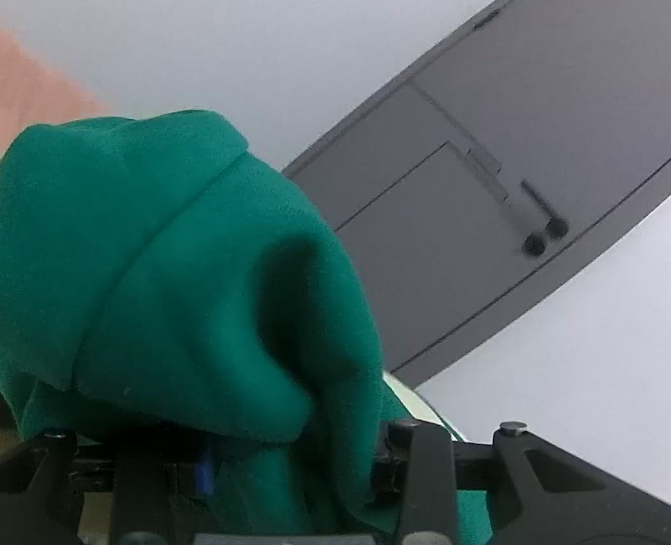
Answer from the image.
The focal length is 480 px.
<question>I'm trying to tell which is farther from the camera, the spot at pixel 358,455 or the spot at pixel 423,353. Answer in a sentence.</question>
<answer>Comparing the spot at pixel 358,455 with the spot at pixel 423,353, the object at greater depth is the spot at pixel 423,353.</answer>
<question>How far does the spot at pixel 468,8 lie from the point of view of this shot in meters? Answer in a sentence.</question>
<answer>The depth of the spot at pixel 468,8 is 1.47 metres.</answer>
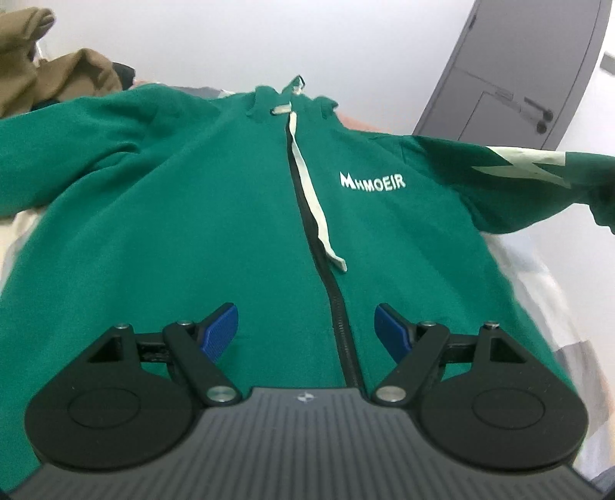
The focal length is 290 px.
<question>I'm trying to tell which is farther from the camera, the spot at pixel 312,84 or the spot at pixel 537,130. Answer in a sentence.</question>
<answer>Comparing the spot at pixel 312,84 with the spot at pixel 537,130, the object at greater depth is the spot at pixel 312,84.</answer>
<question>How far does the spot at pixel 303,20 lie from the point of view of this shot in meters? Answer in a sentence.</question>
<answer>The depth of the spot at pixel 303,20 is 1.13 metres.</answer>
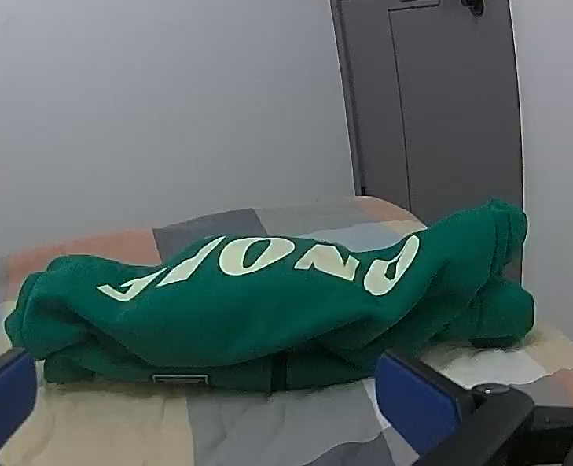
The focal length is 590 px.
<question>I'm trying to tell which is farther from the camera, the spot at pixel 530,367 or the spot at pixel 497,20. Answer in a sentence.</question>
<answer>Comparing the spot at pixel 530,367 with the spot at pixel 497,20, the object at greater depth is the spot at pixel 497,20.</answer>
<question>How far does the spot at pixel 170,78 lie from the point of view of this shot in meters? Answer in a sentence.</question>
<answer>The depth of the spot at pixel 170,78 is 1.73 metres.</answer>
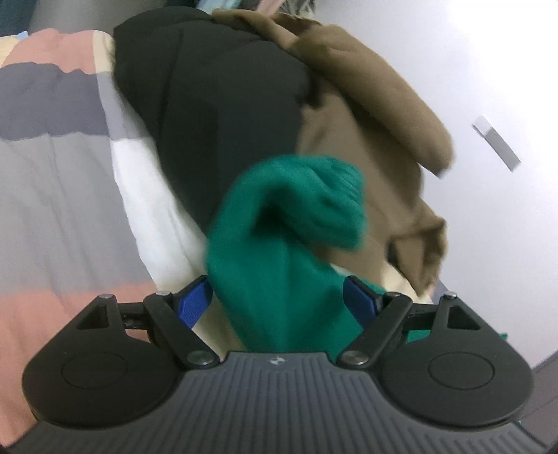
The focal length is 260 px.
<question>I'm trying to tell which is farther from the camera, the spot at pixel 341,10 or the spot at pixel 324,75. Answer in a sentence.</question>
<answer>Comparing the spot at pixel 341,10 with the spot at pixel 324,75, the object at greater depth is the spot at pixel 341,10.</answer>
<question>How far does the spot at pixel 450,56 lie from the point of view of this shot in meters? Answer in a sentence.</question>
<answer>The depth of the spot at pixel 450,56 is 1.03 metres.</answer>
